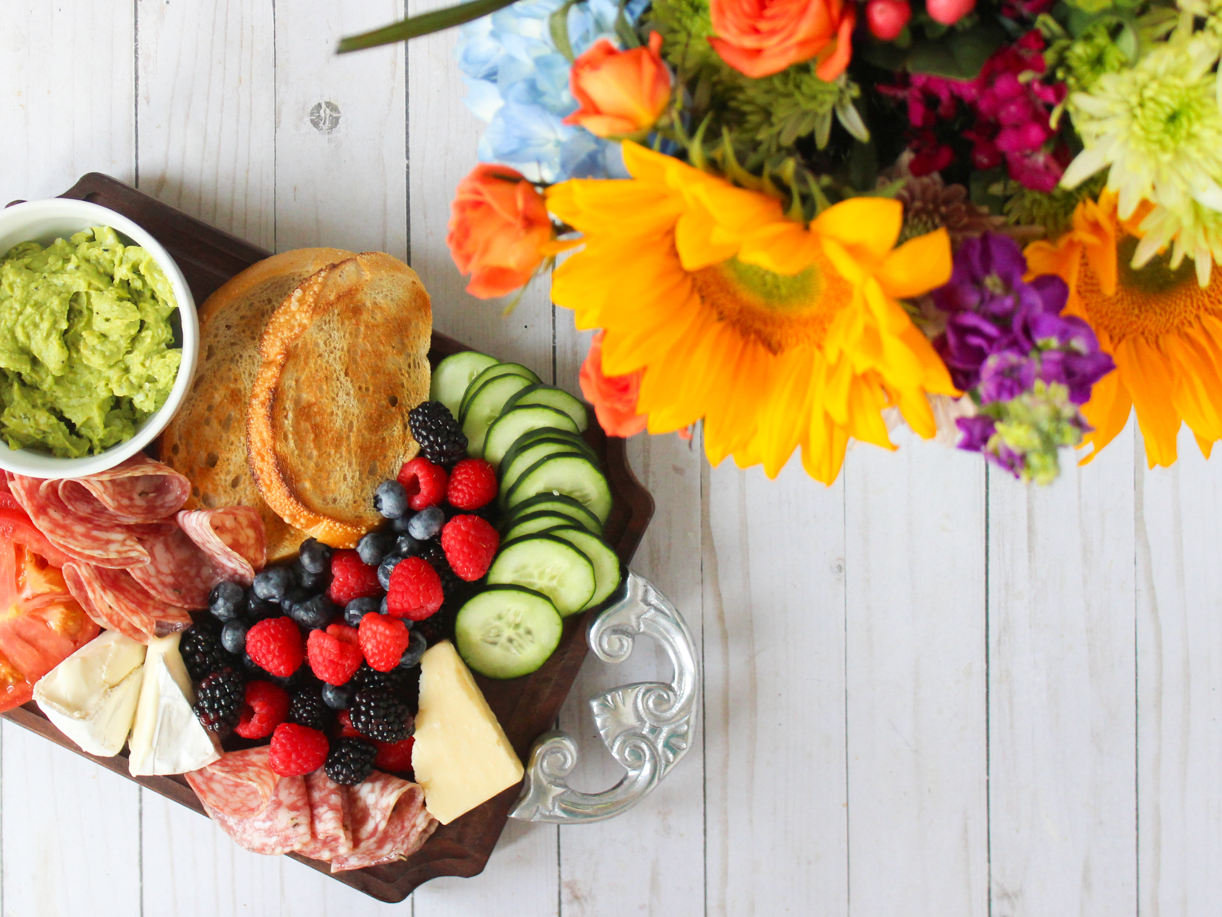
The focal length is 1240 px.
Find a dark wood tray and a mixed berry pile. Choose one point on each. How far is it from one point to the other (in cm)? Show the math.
Dark wood tray: pixel (505, 699), depth ~ 49.0 cm
Mixed berry pile: pixel (349, 620), depth ~ 47.0 cm
Difference in the image plane ~ 6.9 cm
Depth difference = 49.0 - 47.0 = 2.0 cm
Distance = sqrt(difference in the image plane**2 + depth difference**2) = sqrt(6.9**2 + 2.0**2) = 7.2 cm
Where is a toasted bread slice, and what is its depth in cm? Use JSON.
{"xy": [230, 389], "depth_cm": 48.6}
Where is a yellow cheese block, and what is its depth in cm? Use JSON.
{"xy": [458, 739], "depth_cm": 46.9}
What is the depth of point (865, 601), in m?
0.534
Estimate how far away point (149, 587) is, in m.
0.469
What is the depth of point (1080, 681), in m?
0.535
